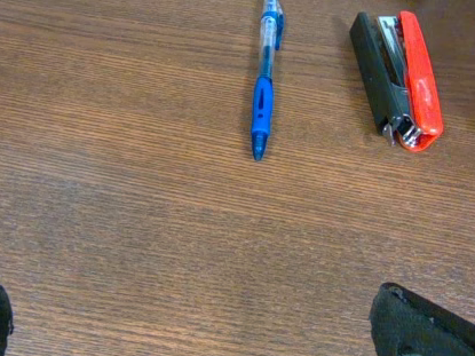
Operator: If the gripper and the red-and-black stapler were listed in the camera's left-to-right order, would the red-and-black stapler come first?
Robot: no
Operator: To tow the red-and-black stapler further from the centre of the photo, which side of it should the rope be tied to, right or left?
Robot: right
